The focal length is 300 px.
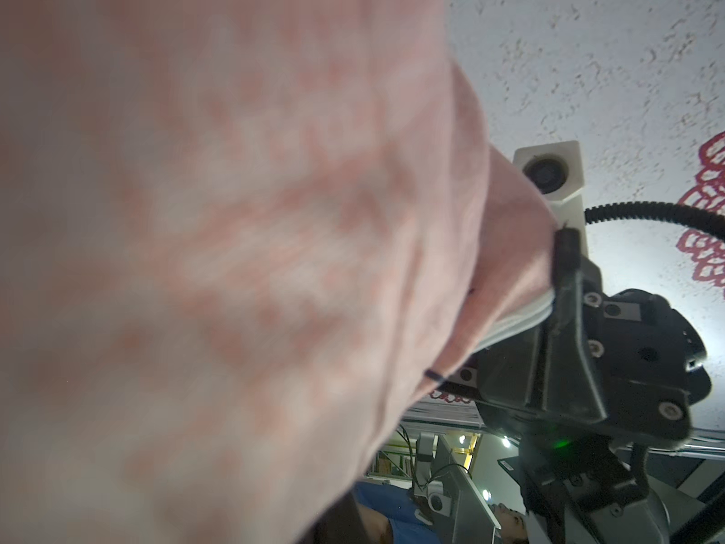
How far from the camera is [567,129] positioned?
385 mm

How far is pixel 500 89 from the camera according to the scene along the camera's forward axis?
368 mm

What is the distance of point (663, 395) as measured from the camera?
13.8 cm

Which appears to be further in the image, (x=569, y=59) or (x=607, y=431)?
(x=569, y=59)

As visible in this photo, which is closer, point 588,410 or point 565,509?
point 588,410

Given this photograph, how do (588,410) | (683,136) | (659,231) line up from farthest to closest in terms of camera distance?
(659,231) → (683,136) → (588,410)

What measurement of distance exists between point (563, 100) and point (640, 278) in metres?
0.262

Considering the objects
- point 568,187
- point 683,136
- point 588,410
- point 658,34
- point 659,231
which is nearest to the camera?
point 588,410

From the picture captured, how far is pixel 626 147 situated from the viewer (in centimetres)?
39.2

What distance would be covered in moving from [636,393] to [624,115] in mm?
368

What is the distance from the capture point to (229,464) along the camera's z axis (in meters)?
0.060

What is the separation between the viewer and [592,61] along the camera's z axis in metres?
0.355

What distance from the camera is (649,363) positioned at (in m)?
0.146

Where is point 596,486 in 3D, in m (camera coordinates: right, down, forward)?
(0.137, 0.119, 0.197)

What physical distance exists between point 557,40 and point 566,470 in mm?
383

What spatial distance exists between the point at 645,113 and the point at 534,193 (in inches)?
15.35

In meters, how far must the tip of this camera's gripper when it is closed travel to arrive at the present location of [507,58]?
0.412

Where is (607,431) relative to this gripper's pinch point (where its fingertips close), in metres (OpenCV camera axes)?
(0.108, 0.010, 0.039)

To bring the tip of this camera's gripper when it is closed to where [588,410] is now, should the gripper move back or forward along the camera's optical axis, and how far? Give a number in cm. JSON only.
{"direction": "forward", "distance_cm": 3.2}

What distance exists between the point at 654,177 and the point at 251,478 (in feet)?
1.729

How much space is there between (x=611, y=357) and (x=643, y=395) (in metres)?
0.016

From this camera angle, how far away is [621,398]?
0.136 meters

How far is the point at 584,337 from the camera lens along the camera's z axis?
115 mm

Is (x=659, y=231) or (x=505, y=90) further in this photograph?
(x=659, y=231)

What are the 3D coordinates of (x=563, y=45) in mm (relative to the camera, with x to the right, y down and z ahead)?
(211, -227, 348)

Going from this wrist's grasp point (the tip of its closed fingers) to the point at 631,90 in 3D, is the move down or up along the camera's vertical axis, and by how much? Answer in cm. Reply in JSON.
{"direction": "up", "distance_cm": 23.6}

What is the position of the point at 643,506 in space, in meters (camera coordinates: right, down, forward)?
(0.160, 0.126, 0.194)
